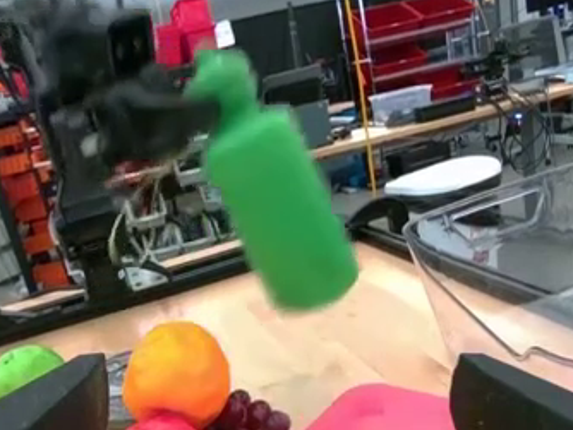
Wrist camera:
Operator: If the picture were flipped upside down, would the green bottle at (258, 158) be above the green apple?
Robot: No.
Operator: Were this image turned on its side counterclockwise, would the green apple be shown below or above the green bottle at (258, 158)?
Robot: Below.
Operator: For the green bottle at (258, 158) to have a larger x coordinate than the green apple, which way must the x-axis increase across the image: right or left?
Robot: Right.
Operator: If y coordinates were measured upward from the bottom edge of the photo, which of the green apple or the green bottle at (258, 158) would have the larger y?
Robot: The green bottle.
